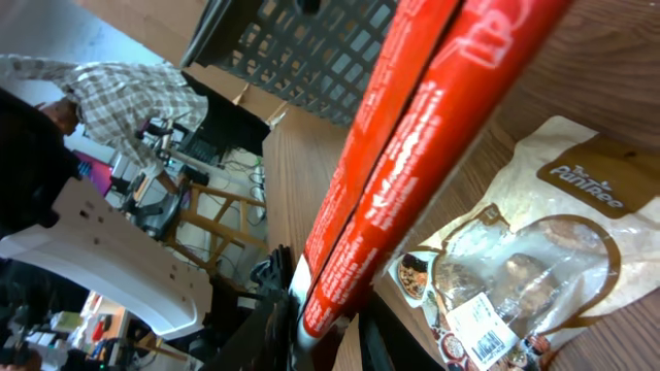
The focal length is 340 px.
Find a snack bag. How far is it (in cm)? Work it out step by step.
Pixel: (543, 259)
Edge pixels: (495, 177), (594, 321)
Size in pixels = sqrt((594 - 495)^2 + (321 - 177)^2) = 175 px
True size: about 13.6 cm
Depth = focal length * true size / size in pixels = 340 * 13.6 / 175 = 26.4 cm
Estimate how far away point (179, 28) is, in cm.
69.3
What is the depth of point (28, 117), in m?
0.24
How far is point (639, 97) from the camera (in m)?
0.27
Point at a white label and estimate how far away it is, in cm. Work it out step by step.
Pixel: (482, 331)
Edge pixels: (463, 344), (498, 317)
Size in pixels = sqrt((498 - 463)^2 + (344 - 317)^2) = 44 px
True size: about 3.5 cm
Depth = focal length * true size / size in pixels = 340 * 3.5 / 44 = 27.0 cm
